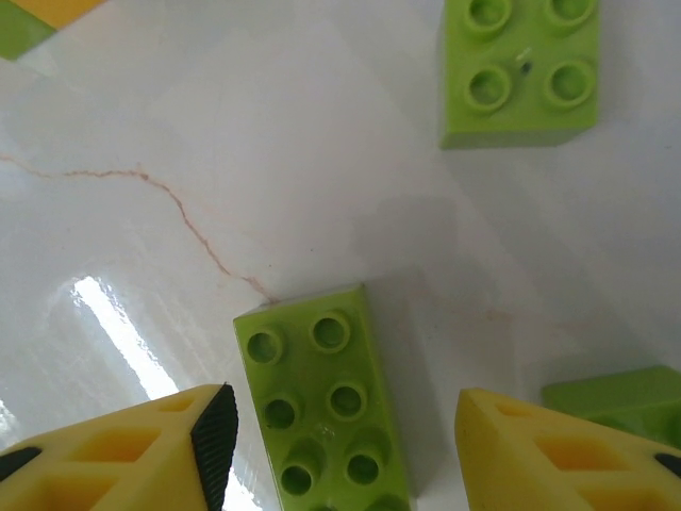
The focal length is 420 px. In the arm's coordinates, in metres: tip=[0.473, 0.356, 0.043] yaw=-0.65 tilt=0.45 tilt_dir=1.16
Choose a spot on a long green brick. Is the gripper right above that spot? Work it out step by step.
Long green brick: at (325, 405)
Going straight down, the gripper lands at: (344, 403)
Error right in the picture ≈ -0.005 m
Error up in the picture ≈ -0.001 m
Picture right, in the arm's axes = (cos(yaw), sin(yaw)) = (cos(-0.65), sin(-0.65)) = (0.796, -0.605)
Picture up, in the arm's axes = (-sin(yaw), cos(yaw)) = (0.605, 0.796)
Move = error right * picture right + error up * picture up = -0.005 * (0.796, -0.605) + (-0.001) * (0.605, 0.796) = (-0.005, 0.002) m
Goal = tip + move = (0.473, 0.356) + (-0.005, 0.002) = (0.468, 0.358) m
Distance to move = sqrt((-0.005)^2 + 0.002^2) = 0.005 m
Lined up (within 0.02 m)? 0.005 < 0.02, so yes
